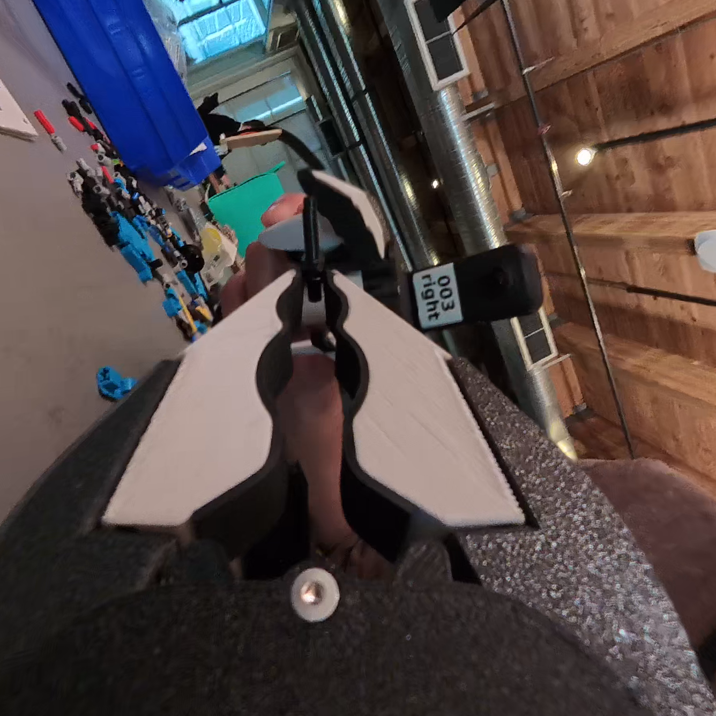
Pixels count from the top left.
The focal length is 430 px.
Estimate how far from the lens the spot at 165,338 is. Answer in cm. ~33.0 cm.
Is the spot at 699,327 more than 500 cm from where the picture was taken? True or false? False.
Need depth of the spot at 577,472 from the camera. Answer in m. ~0.077 m.
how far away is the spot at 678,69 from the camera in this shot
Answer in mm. ~2523 mm.
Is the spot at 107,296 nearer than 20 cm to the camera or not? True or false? False.
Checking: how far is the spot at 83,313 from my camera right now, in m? ~0.214 m.
